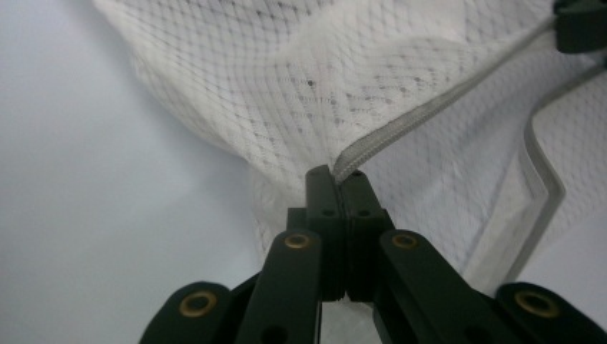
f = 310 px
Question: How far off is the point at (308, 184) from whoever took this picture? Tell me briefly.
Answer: Maybe 0.098 m.

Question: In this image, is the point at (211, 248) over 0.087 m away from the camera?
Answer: Yep.

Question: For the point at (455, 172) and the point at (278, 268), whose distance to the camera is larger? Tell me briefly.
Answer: Looks like the point at (455, 172).

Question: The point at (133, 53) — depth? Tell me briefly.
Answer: I'd estimate 0.167 m.

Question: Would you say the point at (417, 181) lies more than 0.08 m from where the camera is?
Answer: Yep.

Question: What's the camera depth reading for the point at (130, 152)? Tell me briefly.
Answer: I'd say 0.163 m.

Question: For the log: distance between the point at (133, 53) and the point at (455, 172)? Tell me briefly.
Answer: About 0.187 m.

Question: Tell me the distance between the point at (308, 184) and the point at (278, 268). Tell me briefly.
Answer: It comes to 0.040 m.

